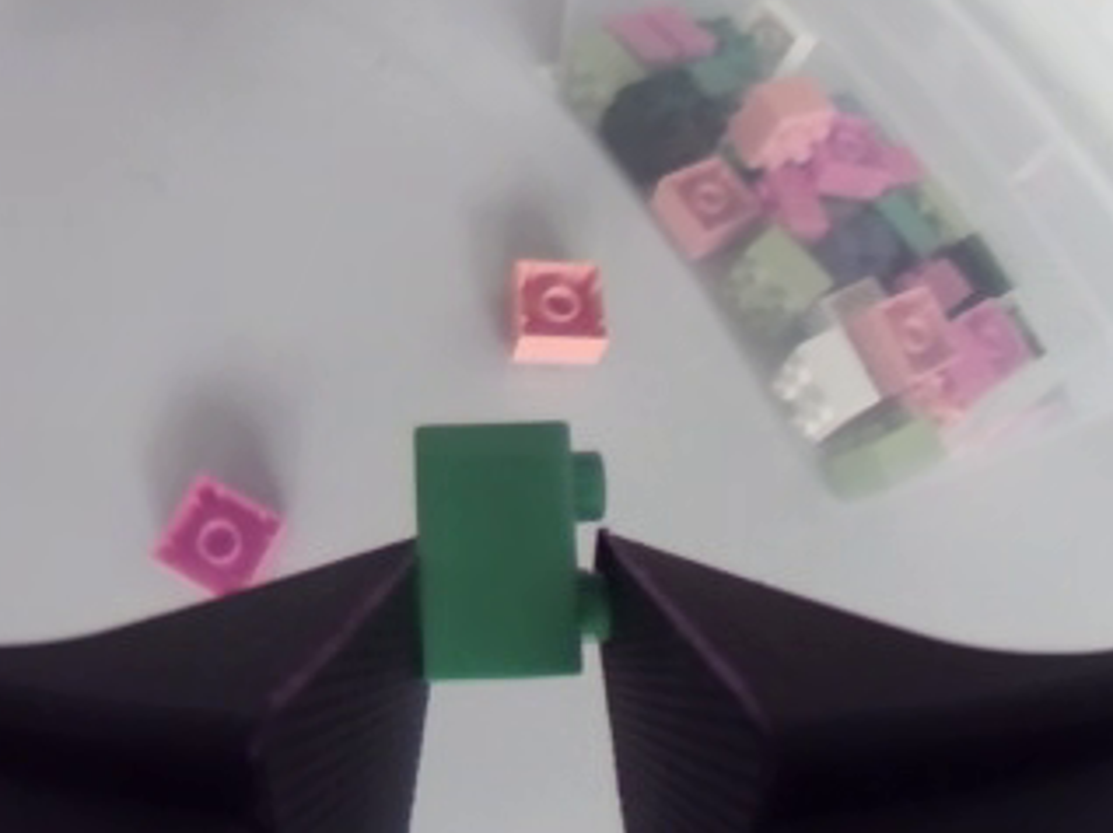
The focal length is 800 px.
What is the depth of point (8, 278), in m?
0.266
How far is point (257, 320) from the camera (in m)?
0.277
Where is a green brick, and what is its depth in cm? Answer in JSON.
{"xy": [502, 558], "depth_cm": 9.7}
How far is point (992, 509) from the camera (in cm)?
29.3
